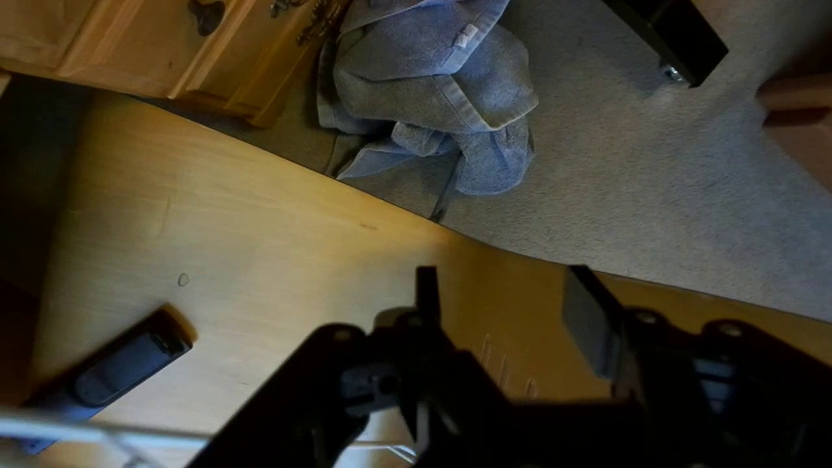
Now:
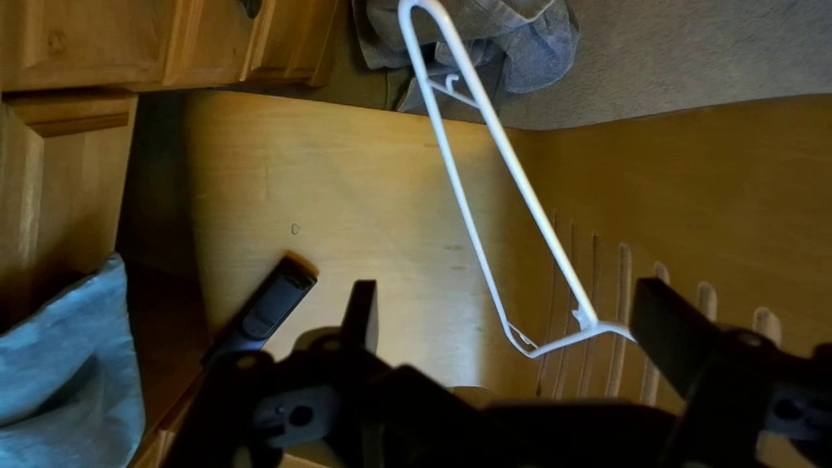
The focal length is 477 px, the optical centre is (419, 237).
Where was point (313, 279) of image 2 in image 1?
[187, 345]
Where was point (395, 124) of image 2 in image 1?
[333, 193]
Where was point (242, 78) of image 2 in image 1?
[171, 95]
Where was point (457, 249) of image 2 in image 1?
hidden
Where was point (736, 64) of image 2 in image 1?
[660, 221]
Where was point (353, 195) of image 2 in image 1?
[265, 259]
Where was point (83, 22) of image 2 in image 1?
out of view
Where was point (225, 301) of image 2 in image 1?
[63, 348]
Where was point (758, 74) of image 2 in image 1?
[676, 236]
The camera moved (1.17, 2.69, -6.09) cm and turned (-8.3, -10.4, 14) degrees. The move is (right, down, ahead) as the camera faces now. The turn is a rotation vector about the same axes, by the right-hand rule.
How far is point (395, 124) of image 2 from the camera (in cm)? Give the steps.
In image 1: (333, 193)
Lens distortion: small
Corrected for the turn = (333, 193) rotated by (8.3, 10.4, -14) degrees = (402, 136)
Shift in y = 136 - 124 = 12 px
Pixels from centre = 136 - 237 = -101 px
Depth = (focal length · move down - pixels from centre · move ahead) / shift = (477 · 2.69 - (-101) · (-6.09)) / 12 = (1283.13 - 615.09) / 12 = 668.04 / 12 = 55.7 cm
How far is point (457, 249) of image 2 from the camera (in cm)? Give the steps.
In image 1: hidden, so can't triangulate
Estimated depth ≈ 60.4 cm
